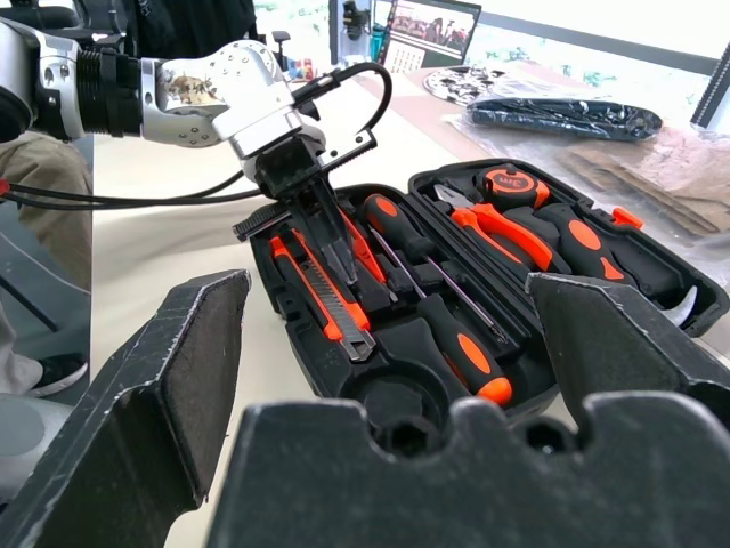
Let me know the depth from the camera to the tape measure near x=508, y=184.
41.0 centimeters
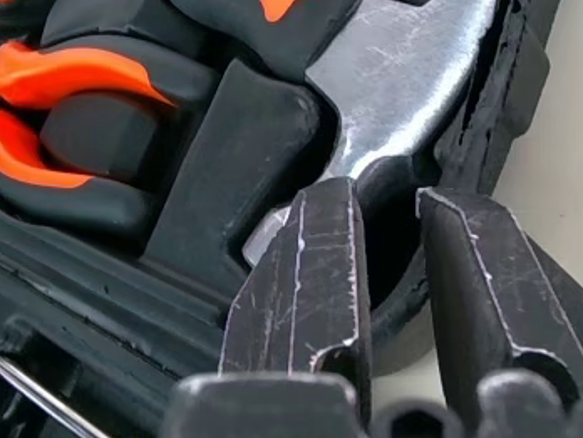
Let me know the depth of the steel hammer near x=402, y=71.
12.9 centimeters
